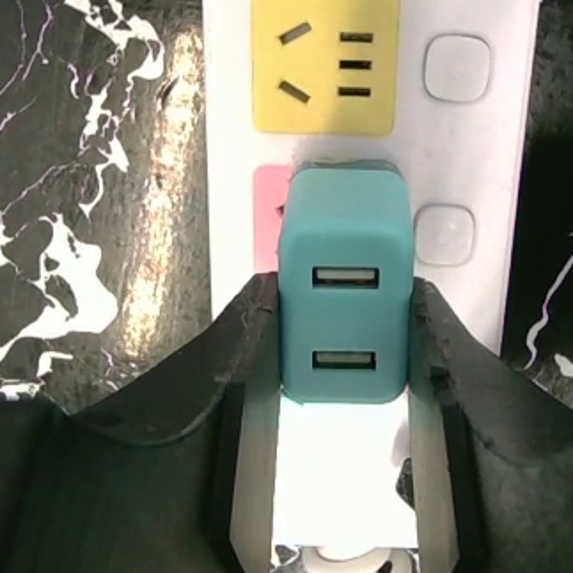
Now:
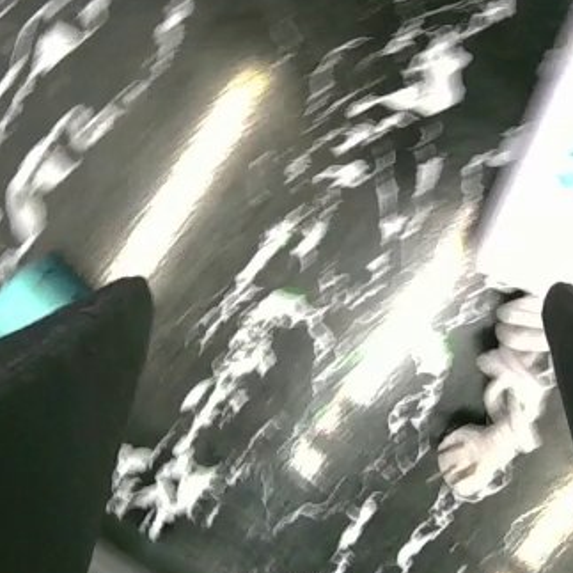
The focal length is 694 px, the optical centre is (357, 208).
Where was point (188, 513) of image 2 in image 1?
out of view
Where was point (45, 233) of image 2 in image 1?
out of view
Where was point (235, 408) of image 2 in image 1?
out of view
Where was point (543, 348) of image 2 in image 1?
out of view
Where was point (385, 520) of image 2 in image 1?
out of view
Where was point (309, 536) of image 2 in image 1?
out of view
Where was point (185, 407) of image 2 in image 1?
out of view
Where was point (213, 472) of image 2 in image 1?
out of view
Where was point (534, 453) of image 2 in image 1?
out of view
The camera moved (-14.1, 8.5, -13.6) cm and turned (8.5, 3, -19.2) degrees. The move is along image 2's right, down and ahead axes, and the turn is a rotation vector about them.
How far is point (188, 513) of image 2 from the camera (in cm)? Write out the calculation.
In image 1: out of view, so can't triangulate
Depth: about 38.1 cm
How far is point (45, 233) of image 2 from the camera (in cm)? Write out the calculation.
In image 1: out of view, so can't triangulate
Depth: about 35.6 cm
